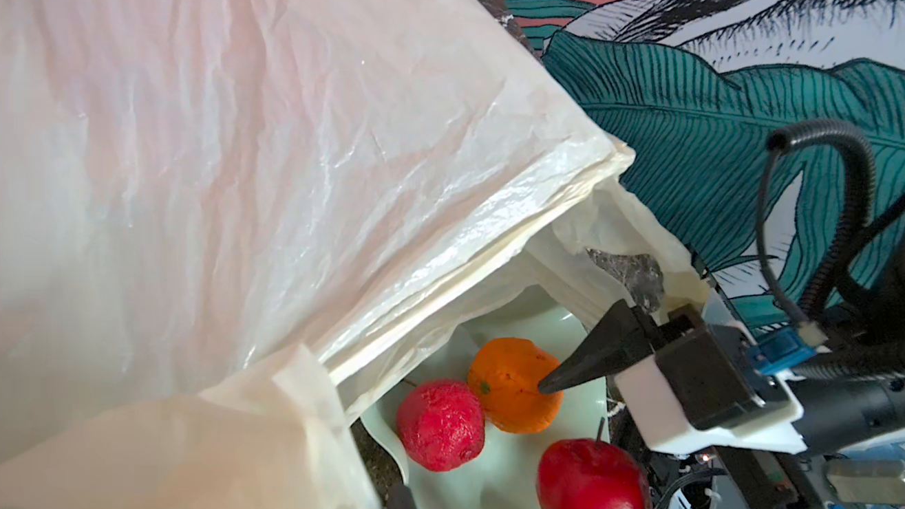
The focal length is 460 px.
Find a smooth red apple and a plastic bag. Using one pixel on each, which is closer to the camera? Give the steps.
Smooth red apple: pixel (592, 499), depth ≈ 22.7 cm
Plastic bag: pixel (166, 169), depth ≈ 15.4 cm
Depths: 15.4 < 22.7
Closer: plastic bag
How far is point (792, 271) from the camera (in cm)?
63.0
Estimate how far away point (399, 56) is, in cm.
20.2
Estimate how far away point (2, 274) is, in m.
0.140
